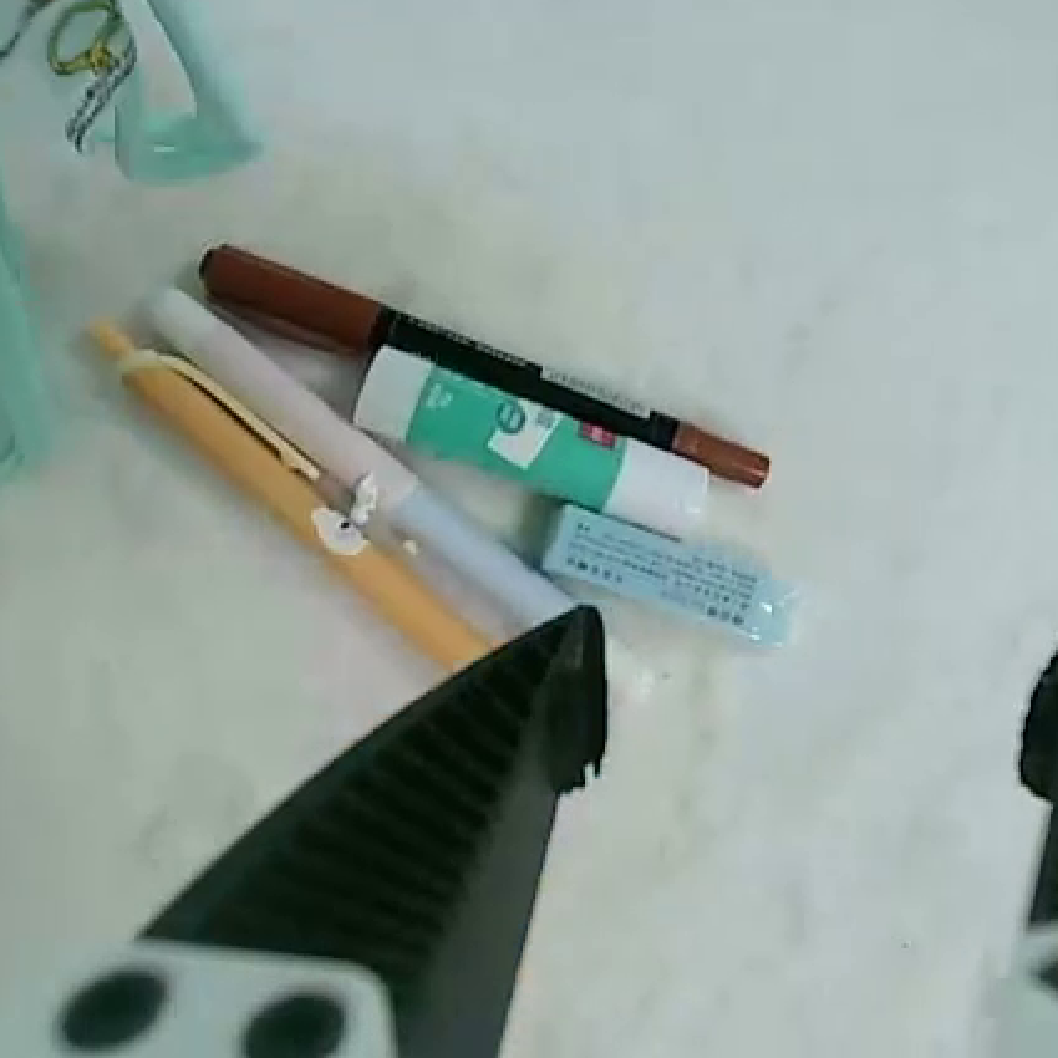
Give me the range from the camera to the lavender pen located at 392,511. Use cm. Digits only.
25

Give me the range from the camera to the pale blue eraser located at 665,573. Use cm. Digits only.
26

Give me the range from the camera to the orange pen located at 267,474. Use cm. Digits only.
24

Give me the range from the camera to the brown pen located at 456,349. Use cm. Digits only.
26

